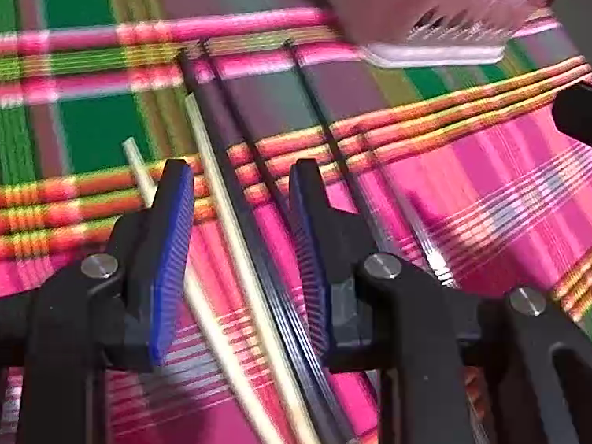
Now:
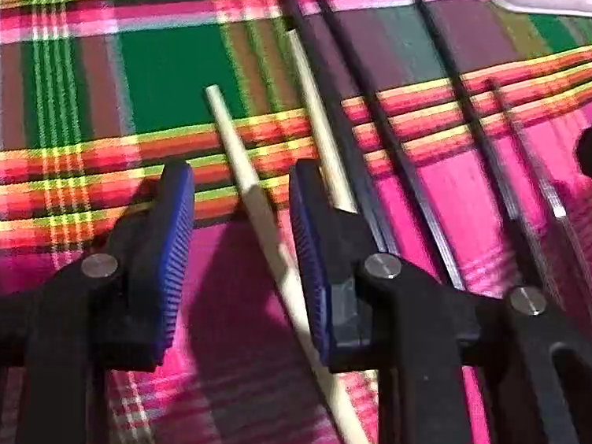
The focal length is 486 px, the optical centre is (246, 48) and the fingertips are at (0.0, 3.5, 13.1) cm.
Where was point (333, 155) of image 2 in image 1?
[221, 191]
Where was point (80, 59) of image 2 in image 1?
[31, 121]
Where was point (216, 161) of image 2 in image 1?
[130, 196]
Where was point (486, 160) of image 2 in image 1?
[352, 191]
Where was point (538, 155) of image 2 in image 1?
[400, 185]
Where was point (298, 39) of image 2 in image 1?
[195, 102]
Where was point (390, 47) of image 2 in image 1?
[271, 104]
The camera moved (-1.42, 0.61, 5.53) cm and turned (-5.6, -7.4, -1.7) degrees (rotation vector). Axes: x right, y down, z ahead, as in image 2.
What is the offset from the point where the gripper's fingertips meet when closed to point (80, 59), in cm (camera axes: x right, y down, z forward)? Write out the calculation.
Same point in image 1: (31, 121)
Lens distortion: too large to triangulate
Estimated depth ≈ 15.0 cm
Right of the camera ≈ -5.3 cm
Down from the camera ≈ 0.4 cm
From the fingertips = (right, down, depth) − fingertips = (-5.3, 0.4, 15.0) − (0.0, 3.5, 13.1) = (-5.3, -3.1, 1.9) cm
Between the fingers? no
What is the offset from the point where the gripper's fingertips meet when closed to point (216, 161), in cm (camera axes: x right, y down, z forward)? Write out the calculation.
Same point in image 1: (130, 196)
Lens distortion: too large to triangulate
Estimated depth ≈ 14.4 cm
Right of the camera = (x − centre x) × depth ÷ focal length = (216 − 246) × 14.4 ÷ 486 = -0.9 cm
Down from the camera = (y − centre y) × depth ÷ focal length = (161 − 48) × 14.4 ÷ 486 = 3.3 cm
From the fingertips = (right, down, depth) − fingertips = (-0.9, 3.3, 14.4) − (0.0, 3.5, 13.1) = (-0.9, -0.2, 1.3) cm
Between the fingers? maybe
